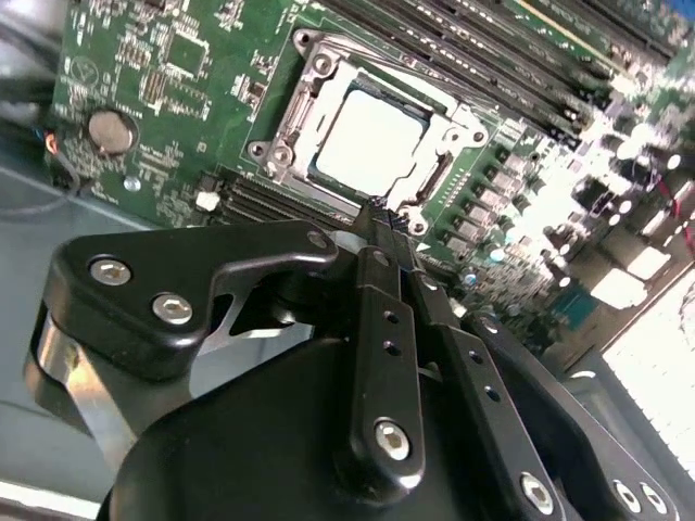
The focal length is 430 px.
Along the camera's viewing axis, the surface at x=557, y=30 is 18.7 centimetres out.
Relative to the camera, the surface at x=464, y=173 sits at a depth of 22.1 centimetres.
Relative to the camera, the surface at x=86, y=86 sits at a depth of 20.0 centimetres.
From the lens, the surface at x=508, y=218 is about 23.3 centimetres away.
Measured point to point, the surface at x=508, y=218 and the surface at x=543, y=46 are 8.5 centimetres apart.
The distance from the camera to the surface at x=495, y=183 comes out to 21.6 centimetres.
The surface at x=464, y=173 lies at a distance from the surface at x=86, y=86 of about 18.7 centimetres.
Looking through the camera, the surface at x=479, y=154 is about 21.6 centimetres away.
